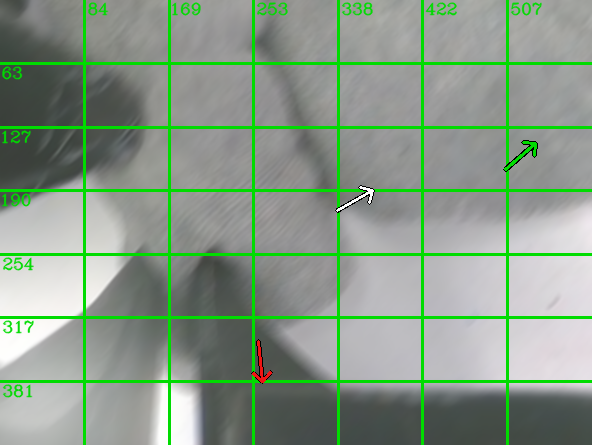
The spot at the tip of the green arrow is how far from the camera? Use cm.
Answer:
12.8 centimeters.
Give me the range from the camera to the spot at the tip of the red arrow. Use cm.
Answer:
8.0 centimeters.
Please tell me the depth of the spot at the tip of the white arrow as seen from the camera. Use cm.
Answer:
13.8 centimeters.
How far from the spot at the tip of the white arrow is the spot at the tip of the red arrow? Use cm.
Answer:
6.6 centimeters.
